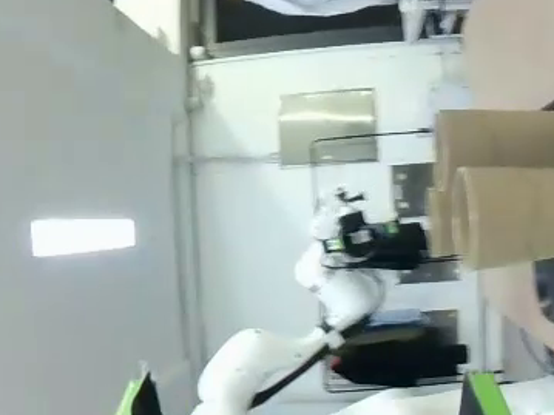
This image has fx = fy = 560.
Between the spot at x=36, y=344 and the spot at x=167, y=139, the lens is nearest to the spot at x=36, y=344.
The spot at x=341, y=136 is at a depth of 440 centimetres.
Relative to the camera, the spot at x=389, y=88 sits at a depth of 439 centimetres.
